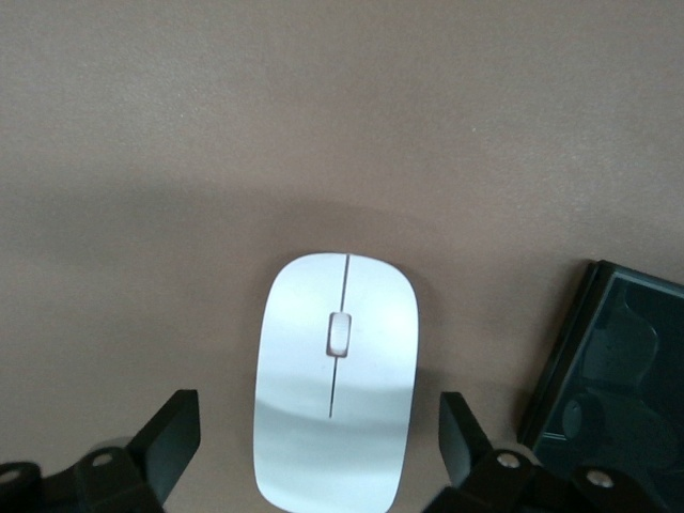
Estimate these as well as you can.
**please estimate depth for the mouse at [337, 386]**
14.2 cm.

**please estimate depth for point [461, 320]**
15.9 cm.

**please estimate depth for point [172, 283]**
16.6 cm.

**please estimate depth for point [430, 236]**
15.5 cm.

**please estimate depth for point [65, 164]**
16.1 cm.

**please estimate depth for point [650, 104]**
14.2 cm.

